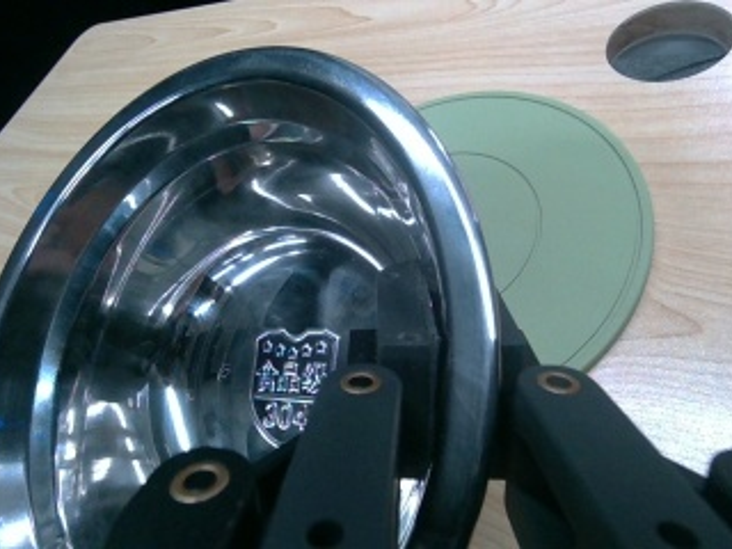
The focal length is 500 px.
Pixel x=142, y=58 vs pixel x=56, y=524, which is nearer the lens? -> Pixel x=56, y=524
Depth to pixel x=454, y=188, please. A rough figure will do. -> 85 mm
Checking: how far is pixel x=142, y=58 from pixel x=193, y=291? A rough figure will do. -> 343 mm
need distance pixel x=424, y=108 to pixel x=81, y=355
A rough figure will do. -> 185 mm
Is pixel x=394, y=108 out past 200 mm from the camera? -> No
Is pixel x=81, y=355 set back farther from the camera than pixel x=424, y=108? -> No
